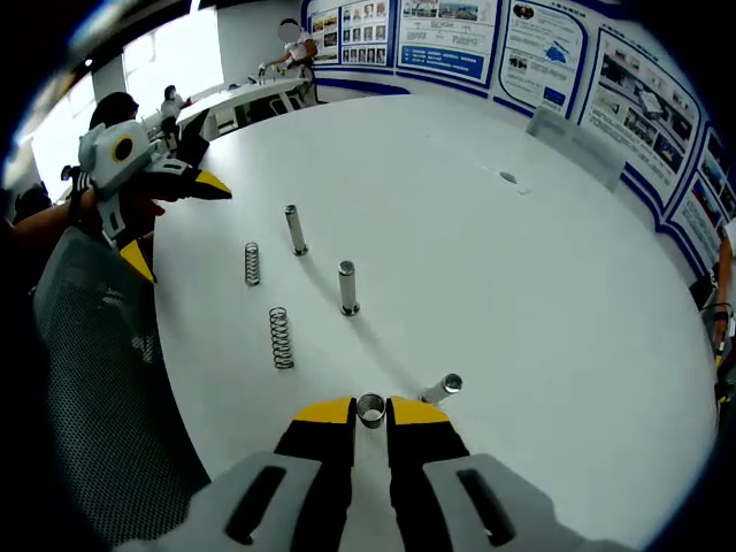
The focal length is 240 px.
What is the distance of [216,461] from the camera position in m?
0.12

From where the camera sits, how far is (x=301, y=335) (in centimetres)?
19.7

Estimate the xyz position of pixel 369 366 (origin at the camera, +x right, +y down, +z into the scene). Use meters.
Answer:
(-0.002, 0.064, 0.184)

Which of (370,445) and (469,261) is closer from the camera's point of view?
(370,445)

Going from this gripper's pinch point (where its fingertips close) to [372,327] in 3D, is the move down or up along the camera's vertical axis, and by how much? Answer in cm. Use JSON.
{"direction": "up", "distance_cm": 2.6}

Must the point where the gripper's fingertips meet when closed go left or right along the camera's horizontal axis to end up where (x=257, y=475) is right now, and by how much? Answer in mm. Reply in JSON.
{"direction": "left", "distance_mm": 35}

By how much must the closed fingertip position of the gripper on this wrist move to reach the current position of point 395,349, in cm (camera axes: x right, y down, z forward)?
(1.4, -0.9, 6.8)

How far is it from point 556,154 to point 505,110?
1.45 meters

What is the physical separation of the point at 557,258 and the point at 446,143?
0.35 meters

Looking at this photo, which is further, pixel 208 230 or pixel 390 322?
pixel 208 230

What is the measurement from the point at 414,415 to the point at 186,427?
0.650 ft

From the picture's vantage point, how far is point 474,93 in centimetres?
156.5

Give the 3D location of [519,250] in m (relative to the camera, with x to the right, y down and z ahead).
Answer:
(0.187, -0.044, 0.268)

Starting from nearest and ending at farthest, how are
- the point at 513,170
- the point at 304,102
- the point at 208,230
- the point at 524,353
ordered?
the point at 524,353, the point at 208,230, the point at 513,170, the point at 304,102

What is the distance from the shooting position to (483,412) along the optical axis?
0.527 ft

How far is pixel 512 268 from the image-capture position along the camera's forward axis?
0.25 m

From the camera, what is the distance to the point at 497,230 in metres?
0.29

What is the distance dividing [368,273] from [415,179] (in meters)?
0.20

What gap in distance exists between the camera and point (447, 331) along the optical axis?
0.20m

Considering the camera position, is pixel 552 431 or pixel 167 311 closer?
pixel 552 431

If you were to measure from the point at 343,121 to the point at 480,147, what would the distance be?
35.1cm

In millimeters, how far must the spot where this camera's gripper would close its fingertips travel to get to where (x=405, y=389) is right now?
56

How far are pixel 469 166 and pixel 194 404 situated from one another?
533 mm

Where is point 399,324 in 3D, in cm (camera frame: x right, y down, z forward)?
(2.3, 3.5, 20.6)

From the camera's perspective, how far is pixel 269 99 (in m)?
1.61

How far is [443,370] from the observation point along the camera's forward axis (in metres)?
0.18

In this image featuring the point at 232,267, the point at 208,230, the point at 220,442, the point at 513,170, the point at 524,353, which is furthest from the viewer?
the point at 513,170
